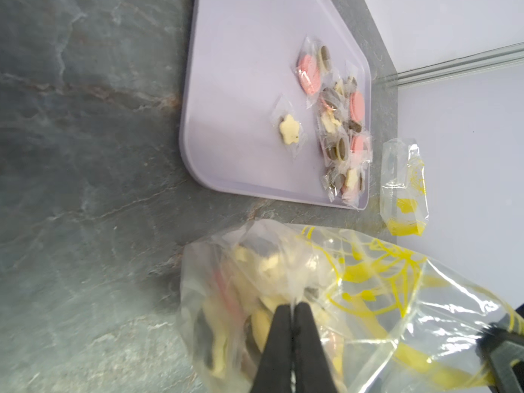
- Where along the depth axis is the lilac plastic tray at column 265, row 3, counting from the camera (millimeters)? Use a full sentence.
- In this image, the depth of the lilac plastic tray at column 265, row 3 is roughly 254mm.
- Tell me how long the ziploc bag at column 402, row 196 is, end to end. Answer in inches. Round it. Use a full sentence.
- The longest side of the ziploc bag at column 402, row 196 is approximately 7in.
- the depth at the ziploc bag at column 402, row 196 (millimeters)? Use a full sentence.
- The depth of the ziploc bag at column 402, row 196 is 541mm.
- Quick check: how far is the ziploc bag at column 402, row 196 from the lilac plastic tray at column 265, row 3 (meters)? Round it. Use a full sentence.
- Going straight from the ziploc bag at column 402, row 196 to the lilac plastic tray at column 265, row 3 covers 0.44m.
